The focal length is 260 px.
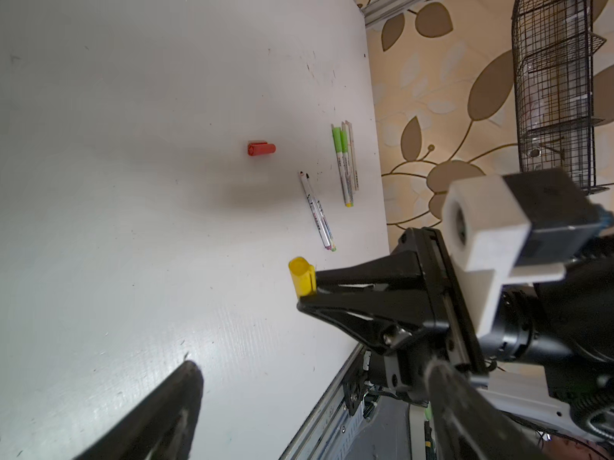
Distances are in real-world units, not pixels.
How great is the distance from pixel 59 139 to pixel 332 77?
0.44 metres

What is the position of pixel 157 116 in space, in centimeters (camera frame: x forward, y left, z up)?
(22.2, 12.6, 9.0)

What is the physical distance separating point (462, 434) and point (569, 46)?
73.3cm

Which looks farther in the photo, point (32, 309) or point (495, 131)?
point (495, 131)

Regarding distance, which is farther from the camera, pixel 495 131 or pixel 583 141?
pixel 495 131

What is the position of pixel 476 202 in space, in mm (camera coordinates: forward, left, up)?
(106, -72, 11)

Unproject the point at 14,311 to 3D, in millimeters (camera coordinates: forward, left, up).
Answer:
(152, 165, -43)

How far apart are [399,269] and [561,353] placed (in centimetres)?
12.5

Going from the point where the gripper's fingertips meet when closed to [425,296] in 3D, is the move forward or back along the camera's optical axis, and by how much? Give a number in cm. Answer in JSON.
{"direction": "forward", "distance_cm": 5.9}

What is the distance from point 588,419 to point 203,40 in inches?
17.01

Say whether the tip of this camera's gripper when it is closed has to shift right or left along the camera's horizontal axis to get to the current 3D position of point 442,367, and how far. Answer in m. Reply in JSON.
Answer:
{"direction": "right", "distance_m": 0.044}

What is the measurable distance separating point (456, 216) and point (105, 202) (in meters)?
0.23

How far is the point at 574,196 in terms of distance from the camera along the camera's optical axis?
9.7cm

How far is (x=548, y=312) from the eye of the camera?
0.526ft

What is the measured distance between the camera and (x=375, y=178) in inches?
26.06

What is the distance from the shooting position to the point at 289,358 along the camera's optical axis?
343mm

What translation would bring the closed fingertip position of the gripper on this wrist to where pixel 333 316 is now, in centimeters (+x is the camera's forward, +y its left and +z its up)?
(7.9, -1.6, -0.4)

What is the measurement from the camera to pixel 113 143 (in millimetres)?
195

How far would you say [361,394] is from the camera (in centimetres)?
48.8

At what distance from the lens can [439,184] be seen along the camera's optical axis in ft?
2.26

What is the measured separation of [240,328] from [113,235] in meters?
0.15

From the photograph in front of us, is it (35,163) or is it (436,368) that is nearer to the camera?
(436,368)

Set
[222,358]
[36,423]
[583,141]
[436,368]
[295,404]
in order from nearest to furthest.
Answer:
[436,368]
[36,423]
[222,358]
[295,404]
[583,141]

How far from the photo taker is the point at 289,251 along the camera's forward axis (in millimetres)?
356

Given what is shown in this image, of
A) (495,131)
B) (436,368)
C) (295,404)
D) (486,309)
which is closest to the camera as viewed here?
(436,368)

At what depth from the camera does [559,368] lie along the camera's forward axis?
6.94 inches

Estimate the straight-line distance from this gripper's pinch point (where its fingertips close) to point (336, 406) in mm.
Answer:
412
